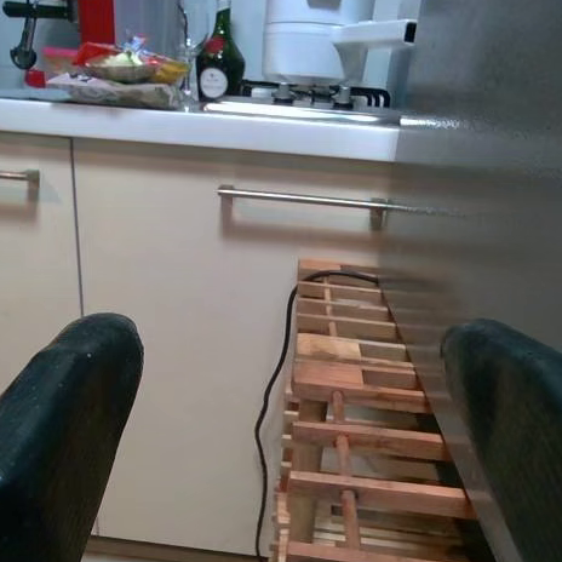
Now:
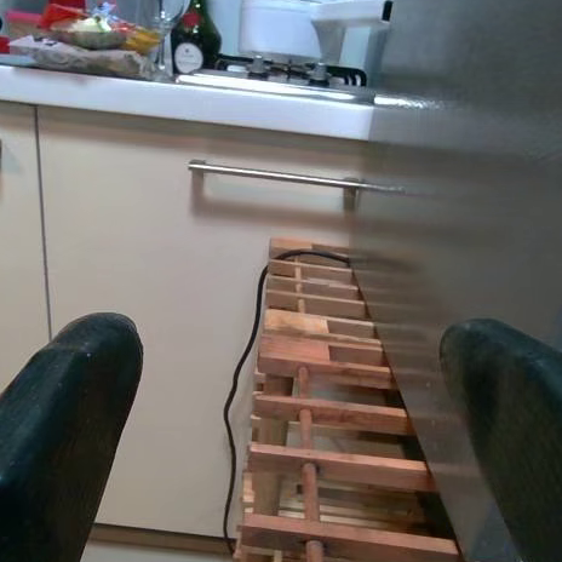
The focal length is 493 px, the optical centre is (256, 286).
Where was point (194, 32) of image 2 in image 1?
[218, 57]
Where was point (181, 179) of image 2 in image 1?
[210, 205]
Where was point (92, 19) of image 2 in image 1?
[124, 55]
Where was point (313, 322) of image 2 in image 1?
[345, 346]
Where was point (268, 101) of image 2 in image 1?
[294, 126]
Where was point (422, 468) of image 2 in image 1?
[460, 495]
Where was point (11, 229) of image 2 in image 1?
[48, 255]
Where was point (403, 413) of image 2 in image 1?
[440, 439]
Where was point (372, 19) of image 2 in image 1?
[394, 41]
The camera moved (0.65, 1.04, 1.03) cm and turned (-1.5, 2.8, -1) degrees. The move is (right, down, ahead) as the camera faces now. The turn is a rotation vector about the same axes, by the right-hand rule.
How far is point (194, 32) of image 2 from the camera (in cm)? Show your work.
In image 1: (218, 57)
Lens distortion: small
With the camera's turn undone = (218, 57) rotated by (1.5, -2.8, 1) degrees = (197, 39)
Parallax in y = 39 − 32 = 7 px, too small to triangulate
Depth ≈ 93.2 cm
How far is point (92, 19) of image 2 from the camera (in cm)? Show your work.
In image 1: (124, 55)
Lens distortion: small
With the camera's turn undone = (124, 55) rotated by (1.5, -2.8, 1) degrees = (100, 33)
Parallax in y = 33 − 19 = 14 px
Pixels from centre = 33 − 286 = -253 px
Depth = (focal length × move down − pixels from centre × move ahead) / parallax = (493 × 1.04 − (-253) × 1.03) / 14 = (512.72 − (-260.59)) / 14 = 773.31 / 14 = 55.2 cm
